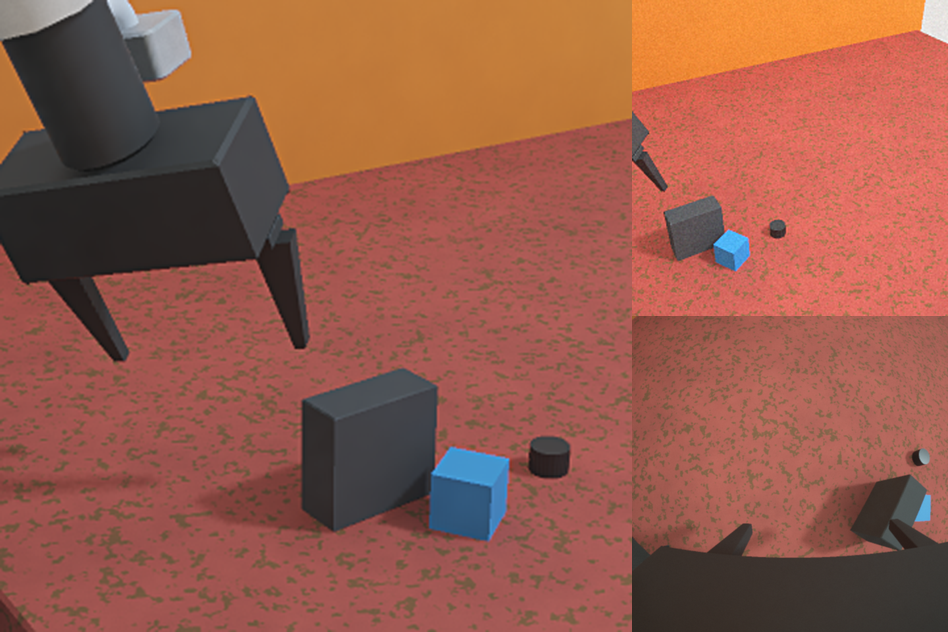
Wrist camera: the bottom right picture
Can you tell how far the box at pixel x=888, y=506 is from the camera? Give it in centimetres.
15.9
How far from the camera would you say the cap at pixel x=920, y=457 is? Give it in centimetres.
21.1
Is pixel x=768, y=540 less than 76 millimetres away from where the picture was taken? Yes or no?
No
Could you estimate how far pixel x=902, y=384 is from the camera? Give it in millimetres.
242
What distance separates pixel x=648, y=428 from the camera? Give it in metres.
0.184
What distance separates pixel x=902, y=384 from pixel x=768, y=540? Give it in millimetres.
271
